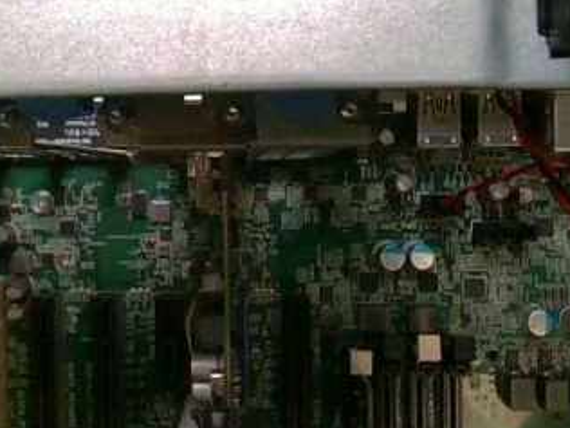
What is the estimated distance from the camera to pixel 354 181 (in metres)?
0.237

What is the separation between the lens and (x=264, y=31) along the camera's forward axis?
0.272 ft

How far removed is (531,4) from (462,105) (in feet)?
0.467

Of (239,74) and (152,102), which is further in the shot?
(152,102)

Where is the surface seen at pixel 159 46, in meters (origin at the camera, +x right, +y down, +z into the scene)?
(-0.015, -0.020, 0.082)

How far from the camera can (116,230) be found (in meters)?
0.234

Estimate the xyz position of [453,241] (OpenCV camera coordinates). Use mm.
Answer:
(53, 8, 240)

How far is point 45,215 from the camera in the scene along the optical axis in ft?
0.763

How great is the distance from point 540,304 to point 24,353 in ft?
0.557

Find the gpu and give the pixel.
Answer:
(226, 302)

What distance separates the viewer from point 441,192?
238 mm

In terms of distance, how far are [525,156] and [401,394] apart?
3.37 inches

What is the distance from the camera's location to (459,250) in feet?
0.788

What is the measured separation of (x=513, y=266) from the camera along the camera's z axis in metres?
0.241

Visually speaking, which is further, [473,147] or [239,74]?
[473,147]

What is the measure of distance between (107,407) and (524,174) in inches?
6.12

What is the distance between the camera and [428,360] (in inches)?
8.79

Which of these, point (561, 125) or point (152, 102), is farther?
point (561, 125)
